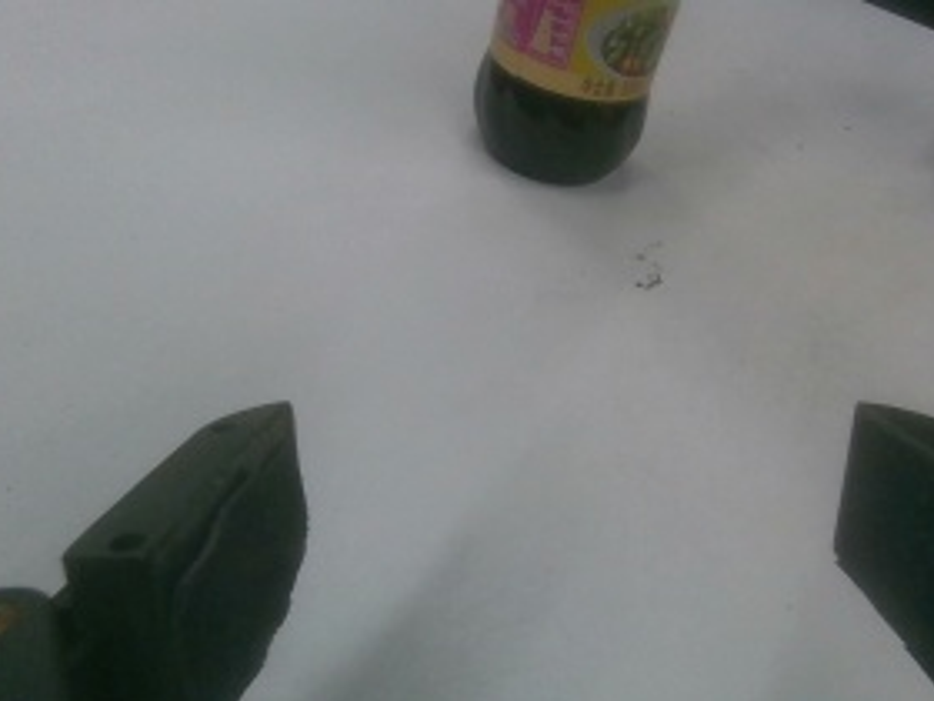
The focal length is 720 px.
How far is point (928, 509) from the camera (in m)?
0.079
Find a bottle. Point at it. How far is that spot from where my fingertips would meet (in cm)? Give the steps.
Where the fingertips would meet: at (566, 442), depth ≈ 11.2 cm
Bottle: at (575, 48), depth ≈ 23.3 cm
Forward = object depth − fingertip depth = 23.3 − 11.2 = 12.1 cm
Right of the fingertips ≈ 1.5 cm
Down from the fingertips ≈ -12.0 cm
Total distance = √(forward² + right² + down²) = √(12.1² + 1.5² + (-12.0)²) = 17.1 cm
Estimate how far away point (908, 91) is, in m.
0.422
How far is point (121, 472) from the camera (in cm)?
16.0
